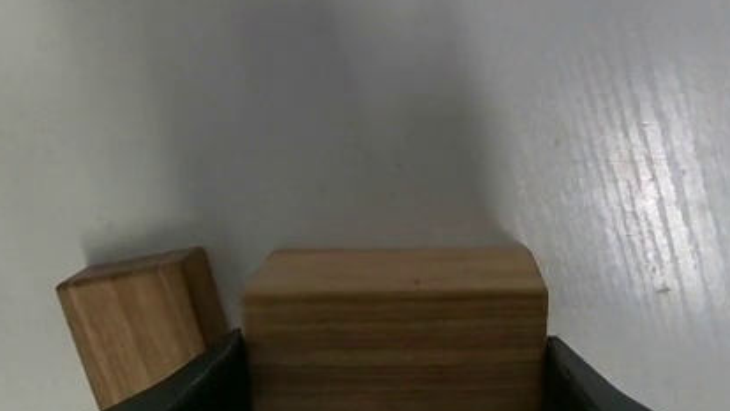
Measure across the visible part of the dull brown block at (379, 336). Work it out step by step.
True size ≈ 5.8 cm
Edge pixels: (245, 336), (545, 336)
Apparent size = 545 - 245 = 300 px
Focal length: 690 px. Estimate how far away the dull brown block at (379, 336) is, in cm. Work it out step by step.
Depth = focal length · true size / apparent size = 690 · 5.8 / 300 = 13.3 cm
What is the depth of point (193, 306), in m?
0.150
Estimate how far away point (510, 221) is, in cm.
15.6
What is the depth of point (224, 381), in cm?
12.2
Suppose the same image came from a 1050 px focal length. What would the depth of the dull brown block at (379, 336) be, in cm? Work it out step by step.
Depth = focal length · true size / apparent size = 1050 · 5.8 / 300 = 20.3 cm
